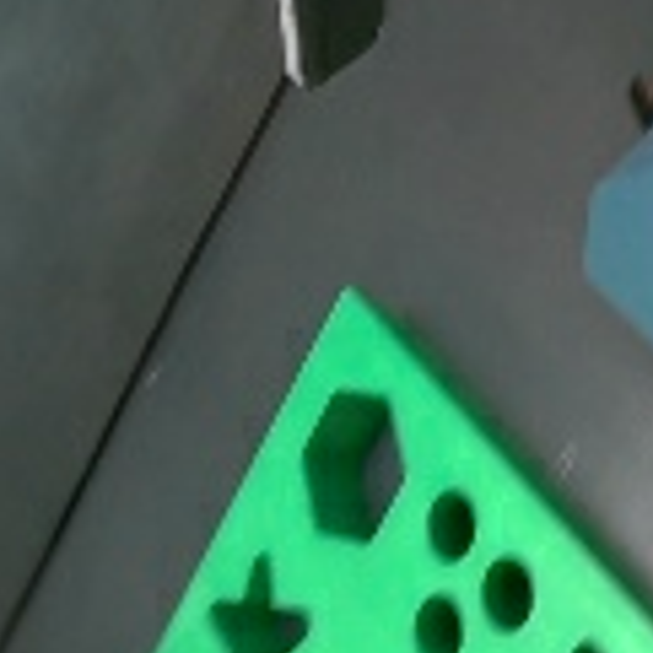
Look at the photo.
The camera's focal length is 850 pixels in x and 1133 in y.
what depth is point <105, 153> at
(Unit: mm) About 485 mm from the camera.
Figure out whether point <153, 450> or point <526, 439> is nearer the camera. Point <526, 439> is closest.
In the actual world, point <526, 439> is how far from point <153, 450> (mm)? Somewhere around 228 mm.
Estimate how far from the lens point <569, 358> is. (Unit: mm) About 370 mm from the camera.
